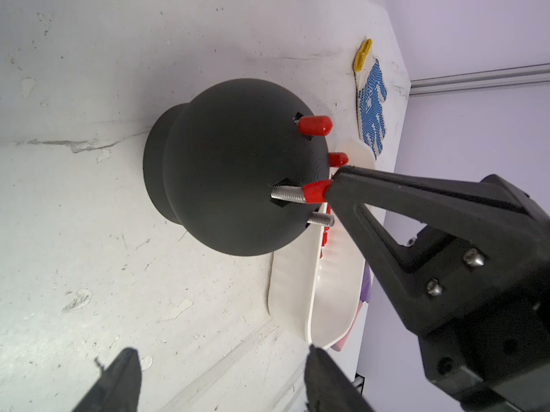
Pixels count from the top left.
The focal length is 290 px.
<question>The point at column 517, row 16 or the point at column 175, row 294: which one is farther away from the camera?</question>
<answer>The point at column 517, row 16.</answer>
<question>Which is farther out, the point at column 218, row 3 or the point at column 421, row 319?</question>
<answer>The point at column 218, row 3.</answer>
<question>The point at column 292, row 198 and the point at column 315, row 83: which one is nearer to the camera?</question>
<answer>The point at column 292, row 198.</answer>
